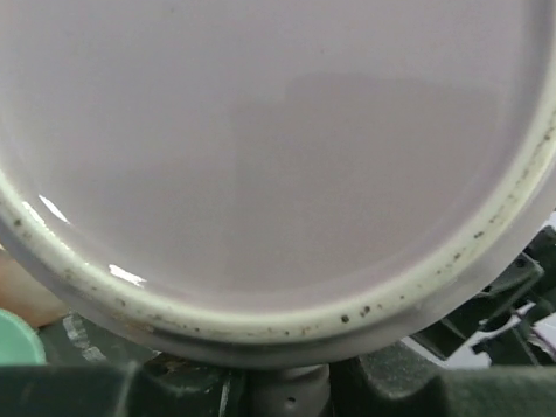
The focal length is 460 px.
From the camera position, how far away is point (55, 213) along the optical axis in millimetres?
82

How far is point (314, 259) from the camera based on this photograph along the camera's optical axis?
7.7 cm

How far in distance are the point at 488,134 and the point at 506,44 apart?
0.051 ft

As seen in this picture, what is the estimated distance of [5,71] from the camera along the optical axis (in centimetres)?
8.3

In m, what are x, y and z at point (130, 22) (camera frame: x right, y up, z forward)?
(-0.026, 0.032, 0.082)

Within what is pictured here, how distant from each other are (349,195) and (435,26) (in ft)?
0.105

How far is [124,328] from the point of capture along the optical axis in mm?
80

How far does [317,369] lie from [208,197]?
34 millimetres

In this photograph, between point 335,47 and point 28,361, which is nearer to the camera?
point 335,47

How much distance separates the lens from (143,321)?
0.253 ft

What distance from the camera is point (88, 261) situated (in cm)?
8.0

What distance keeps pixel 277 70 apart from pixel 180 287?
41 mm

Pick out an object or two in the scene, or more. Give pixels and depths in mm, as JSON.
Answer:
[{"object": "lilac cup", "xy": [277, 119], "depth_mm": 79}]

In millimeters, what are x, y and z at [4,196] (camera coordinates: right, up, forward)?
(-46, 2, 80)

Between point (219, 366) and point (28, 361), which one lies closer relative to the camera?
point (219, 366)

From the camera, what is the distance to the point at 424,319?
0.258 feet

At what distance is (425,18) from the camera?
0.253ft
